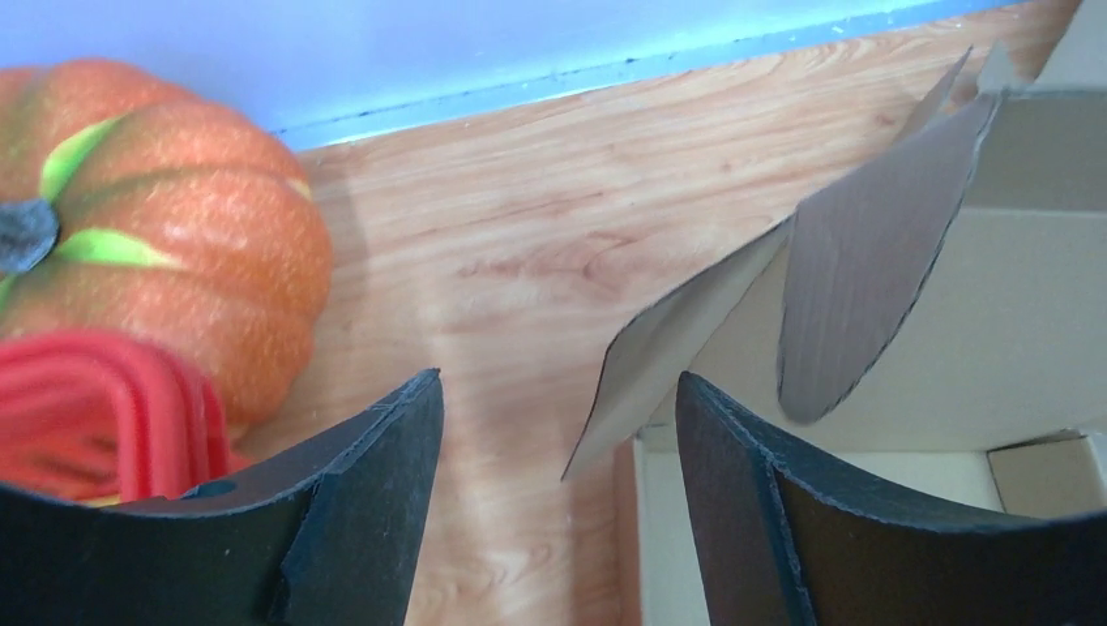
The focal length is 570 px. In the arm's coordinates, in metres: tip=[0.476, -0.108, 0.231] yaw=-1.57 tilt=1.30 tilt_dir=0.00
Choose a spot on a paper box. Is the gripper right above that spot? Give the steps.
Paper box: pixel (962, 364)
Spot straight below the gripper: (549, 485)
Gap right in the image ≈ 0.196 m
Gap up in the image ≈ 0.045 m
Image right, in the arm's axes = (cos(yaw), sin(yaw)) = (cos(-1.57), sin(-1.57)) = (0.001, -1.000)
Image up, in the arm's axes = (-sin(yaw), cos(yaw)) = (1.000, 0.001)
Move = gap right * image right + gap up * image up = 0.196 * (0.001, -1.000) + 0.045 * (1.000, 0.001) = (0.045, -0.196) m
Target = tip + move = (0.476, -0.108) + (0.045, -0.196) = (0.521, -0.304) m
Distance to move = sqrt(0.045^2 + (-0.196)^2) = 0.201 m
Lined up (within 0.02 m)? 0.201 >= 0.02, so no
